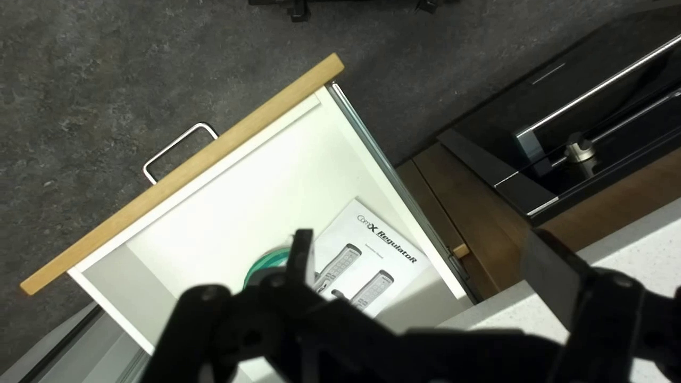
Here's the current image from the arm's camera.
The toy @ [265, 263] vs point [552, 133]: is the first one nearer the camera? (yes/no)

yes

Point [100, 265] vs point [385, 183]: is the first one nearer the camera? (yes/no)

no

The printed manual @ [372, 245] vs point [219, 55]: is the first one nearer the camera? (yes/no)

yes

